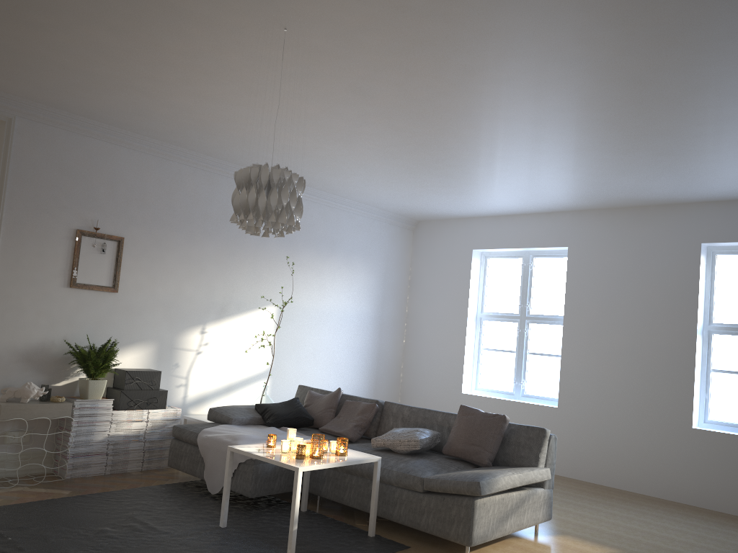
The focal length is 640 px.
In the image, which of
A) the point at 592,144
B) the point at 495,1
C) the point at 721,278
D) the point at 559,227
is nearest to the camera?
the point at 495,1

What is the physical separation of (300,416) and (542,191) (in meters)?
3.10

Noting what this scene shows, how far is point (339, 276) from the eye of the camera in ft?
24.0

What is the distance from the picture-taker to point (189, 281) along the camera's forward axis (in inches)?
230

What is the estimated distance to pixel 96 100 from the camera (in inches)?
181

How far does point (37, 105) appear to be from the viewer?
4.78 meters

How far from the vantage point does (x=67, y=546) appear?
345cm

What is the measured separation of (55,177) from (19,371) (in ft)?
4.94

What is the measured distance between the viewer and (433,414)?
16.5ft

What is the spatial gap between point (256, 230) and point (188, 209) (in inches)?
113

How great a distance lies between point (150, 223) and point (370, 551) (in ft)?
11.0

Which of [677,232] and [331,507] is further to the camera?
[677,232]

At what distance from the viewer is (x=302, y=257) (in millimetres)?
6878

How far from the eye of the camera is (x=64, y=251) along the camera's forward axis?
5026mm

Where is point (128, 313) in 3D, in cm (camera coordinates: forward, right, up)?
(543, -204, -23)

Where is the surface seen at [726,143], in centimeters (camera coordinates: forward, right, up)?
(435, 243, 97)

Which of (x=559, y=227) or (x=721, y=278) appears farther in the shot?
(x=559, y=227)

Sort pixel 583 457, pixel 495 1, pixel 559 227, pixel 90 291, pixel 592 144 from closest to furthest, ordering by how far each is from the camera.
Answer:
pixel 495 1 → pixel 592 144 → pixel 90 291 → pixel 583 457 → pixel 559 227

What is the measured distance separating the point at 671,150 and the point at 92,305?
4606mm

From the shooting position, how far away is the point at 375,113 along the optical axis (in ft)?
14.3

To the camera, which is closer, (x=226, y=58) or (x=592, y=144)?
(x=226, y=58)

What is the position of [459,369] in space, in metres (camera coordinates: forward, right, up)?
(7.59, 1.07, -0.98)

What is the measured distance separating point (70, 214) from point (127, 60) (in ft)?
5.64
